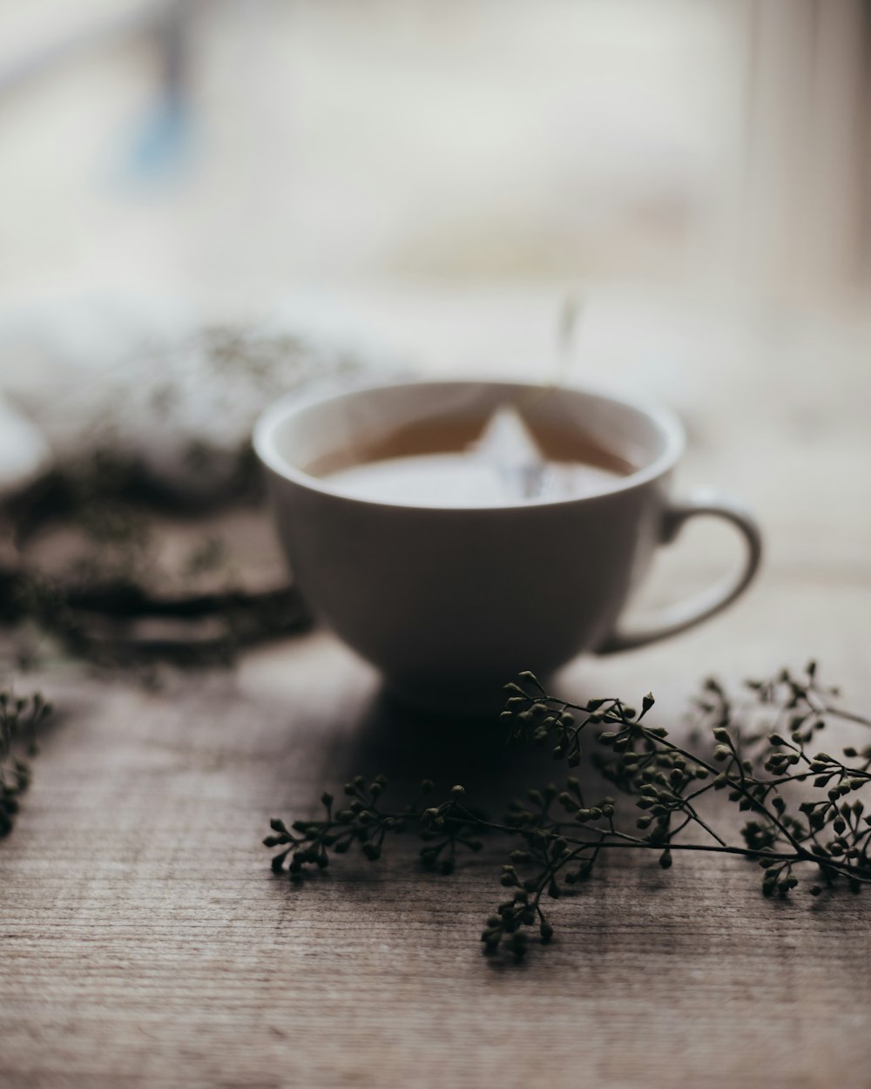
Who's farther from the camera here, the cup rim at (366, 387) or the white ceramic teacup at (484, 556)?
[A] the white ceramic teacup [B] the cup rim
[B] the cup rim

Next: overall length of the cup rim at (366, 387).
[A] 4.0 inches [B] 8.4 inches
[A] 4.0 inches

Straight-line distance, the cup handle at (706, 597) to the cup rim at (366, 387)?
[A] 2.7 inches [B] 3.9 inches
[B] 3.9 inches

Whats the length of the white ceramic teacup at (484, 556)
[A] 4.2 inches [B] 2.1 inches
[A] 4.2 inches

Whats the length of the cup handle at (706, 597)
[A] 0.8 inches [B] 1.2 inches [C] 2.7 inches [D] 1.8 inches
[D] 1.8 inches

